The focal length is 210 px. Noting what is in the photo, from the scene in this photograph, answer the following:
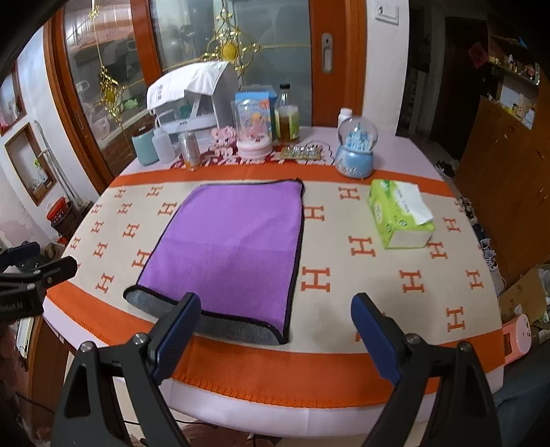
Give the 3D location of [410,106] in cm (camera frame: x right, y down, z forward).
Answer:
(198.5, -190.6, 218.1)

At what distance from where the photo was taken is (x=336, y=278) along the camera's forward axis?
0.327 metres

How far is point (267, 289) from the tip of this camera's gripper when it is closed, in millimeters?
199

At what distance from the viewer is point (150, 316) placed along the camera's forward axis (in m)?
0.297

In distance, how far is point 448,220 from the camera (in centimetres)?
38.4

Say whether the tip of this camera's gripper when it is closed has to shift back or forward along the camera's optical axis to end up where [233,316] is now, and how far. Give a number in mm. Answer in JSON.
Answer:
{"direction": "forward", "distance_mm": 151}

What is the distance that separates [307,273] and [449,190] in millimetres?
518

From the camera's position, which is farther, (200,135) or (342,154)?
(200,135)

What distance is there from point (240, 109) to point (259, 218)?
0.337 m

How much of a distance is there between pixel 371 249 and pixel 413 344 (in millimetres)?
310

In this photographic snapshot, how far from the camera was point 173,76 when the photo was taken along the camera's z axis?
1.636 feet

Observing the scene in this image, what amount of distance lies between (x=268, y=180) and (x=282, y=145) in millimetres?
196

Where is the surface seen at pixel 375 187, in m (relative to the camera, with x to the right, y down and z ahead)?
(0.198, -0.097, 0.380)

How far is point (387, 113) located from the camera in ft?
2.065

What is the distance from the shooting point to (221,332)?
26.5 centimetres

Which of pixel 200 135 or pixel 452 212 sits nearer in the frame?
pixel 452 212

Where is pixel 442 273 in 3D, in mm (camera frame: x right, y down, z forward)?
(317, 71, 304)

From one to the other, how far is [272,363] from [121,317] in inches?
11.25

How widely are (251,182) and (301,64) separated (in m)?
0.520

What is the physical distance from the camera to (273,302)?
306 millimetres

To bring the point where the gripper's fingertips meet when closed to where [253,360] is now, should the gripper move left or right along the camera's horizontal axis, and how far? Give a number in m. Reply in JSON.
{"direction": "left", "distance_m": 0.032}

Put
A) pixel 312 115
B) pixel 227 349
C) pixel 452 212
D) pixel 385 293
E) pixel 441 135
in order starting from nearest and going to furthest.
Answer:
pixel 227 349 < pixel 385 293 < pixel 452 212 < pixel 312 115 < pixel 441 135

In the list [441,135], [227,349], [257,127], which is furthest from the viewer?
[441,135]

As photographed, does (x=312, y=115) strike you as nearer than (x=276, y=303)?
No

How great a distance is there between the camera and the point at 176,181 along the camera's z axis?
544 millimetres

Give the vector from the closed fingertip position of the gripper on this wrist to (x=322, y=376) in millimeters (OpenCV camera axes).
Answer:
(62, 151, 103)

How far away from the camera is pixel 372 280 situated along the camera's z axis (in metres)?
0.318
